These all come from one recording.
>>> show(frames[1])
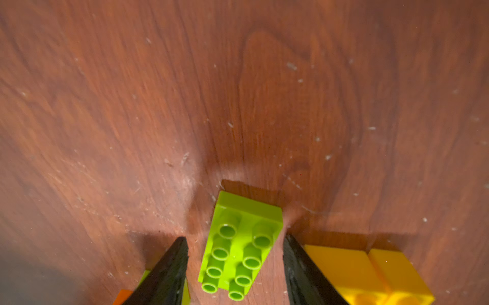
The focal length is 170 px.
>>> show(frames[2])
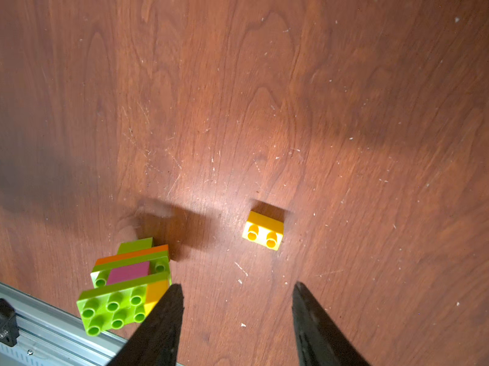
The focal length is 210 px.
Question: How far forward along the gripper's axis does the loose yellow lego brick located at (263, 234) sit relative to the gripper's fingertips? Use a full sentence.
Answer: For the fingertips to be even with the loose yellow lego brick located at (263, 234), the arm must advance 7 cm.

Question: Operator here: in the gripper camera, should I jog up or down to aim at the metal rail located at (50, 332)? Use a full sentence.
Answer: In the camera picture, the vertical way to aim at the metal rail located at (50, 332) is down.

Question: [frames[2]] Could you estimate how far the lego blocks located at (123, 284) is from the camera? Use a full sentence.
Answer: The lego blocks located at (123, 284) have a depth from the camera of 17 cm.

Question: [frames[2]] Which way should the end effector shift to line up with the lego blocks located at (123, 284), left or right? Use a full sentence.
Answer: Compared with the jaws, the lego blocks located at (123, 284) are off to the left.

